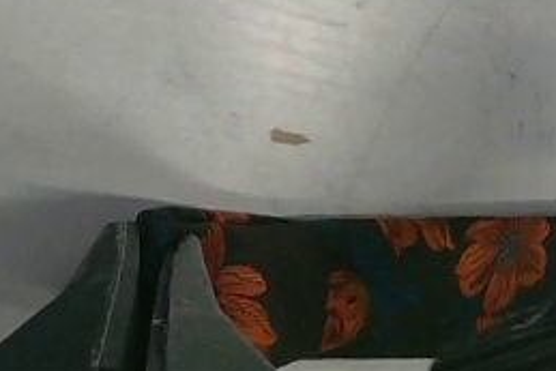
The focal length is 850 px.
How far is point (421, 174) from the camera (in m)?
0.24
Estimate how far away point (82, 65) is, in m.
0.18
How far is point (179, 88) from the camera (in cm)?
19.2
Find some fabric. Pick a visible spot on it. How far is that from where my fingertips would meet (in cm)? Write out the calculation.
Where the fingertips would meet: pixel (151, 250), depth ≈ 14.9 cm
Fabric: pixel (391, 284), depth ≈ 22.9 cm
Forward = object depth − fingertip depth = 22.9 − 14.9 = 8.0 cm
Right of the fingertips ≈ 6.2 cm
Down from the fingertips ≈ 1.8 cm
Distance = √(forward² + right² + down²) = √(8.0² + 6.2² + 1.8²) = 10.3 cm
